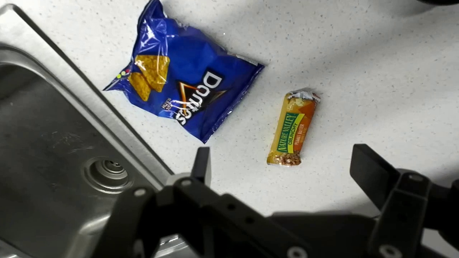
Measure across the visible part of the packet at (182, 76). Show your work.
True size ≈ 13.9 cm
Opposite edges: (134, 46), (232, 108)
Apparent size = √((232 - 134)² + (108 - 46)²) = 116 px
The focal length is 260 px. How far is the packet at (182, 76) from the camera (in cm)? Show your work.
Distance from the camera = focal length · true size / apparent size = 260 · 13.9 / 116 = 31.2 cm
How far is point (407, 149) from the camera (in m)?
0.419
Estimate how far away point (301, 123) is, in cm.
35.5
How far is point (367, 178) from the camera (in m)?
0.143
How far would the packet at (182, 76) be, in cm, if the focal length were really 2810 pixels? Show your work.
Distance from the camera = focal length · true size / apparent size = 2810 · 13.9 / 116 = 336.7 cm
